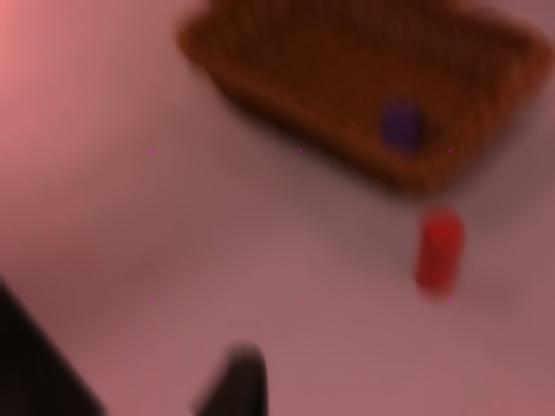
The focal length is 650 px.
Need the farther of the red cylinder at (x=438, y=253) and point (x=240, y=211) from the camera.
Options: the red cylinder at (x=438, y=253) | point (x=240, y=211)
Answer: point (x=240, y=211)
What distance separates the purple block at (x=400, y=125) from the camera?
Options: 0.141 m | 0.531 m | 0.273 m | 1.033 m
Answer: 0.531 m
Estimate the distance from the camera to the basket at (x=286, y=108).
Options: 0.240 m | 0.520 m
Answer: 0.520 m
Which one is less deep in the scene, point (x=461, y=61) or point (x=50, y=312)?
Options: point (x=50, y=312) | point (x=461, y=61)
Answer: point (x=50, y=312)
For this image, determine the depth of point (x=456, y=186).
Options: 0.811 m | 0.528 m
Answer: 0.528 m
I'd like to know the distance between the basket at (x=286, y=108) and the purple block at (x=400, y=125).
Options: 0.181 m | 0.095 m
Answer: 0.095 m
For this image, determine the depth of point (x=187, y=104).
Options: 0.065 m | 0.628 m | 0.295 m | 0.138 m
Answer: 0.628 m
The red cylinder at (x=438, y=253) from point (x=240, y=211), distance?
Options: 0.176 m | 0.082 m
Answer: 0.176 m
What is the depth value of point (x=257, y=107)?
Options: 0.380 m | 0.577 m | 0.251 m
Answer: 0.577 m
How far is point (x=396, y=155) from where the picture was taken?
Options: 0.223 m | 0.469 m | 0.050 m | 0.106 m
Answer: 0.469 m
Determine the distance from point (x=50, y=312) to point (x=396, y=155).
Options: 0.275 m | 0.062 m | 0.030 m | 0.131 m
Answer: 0.275 m
